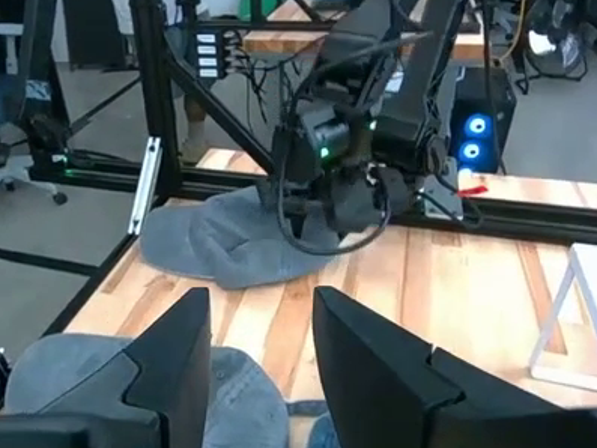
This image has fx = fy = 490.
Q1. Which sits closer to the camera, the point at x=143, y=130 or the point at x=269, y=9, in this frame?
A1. point at x=269, y=9

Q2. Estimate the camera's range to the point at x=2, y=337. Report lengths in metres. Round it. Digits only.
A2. 1.6

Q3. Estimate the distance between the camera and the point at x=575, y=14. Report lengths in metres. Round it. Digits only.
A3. 4.0

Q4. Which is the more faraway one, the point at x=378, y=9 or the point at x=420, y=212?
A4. point at x=420, y=212

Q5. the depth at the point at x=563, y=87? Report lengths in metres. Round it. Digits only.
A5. 3.8

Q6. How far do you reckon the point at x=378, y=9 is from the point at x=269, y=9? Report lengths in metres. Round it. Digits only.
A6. 1.7

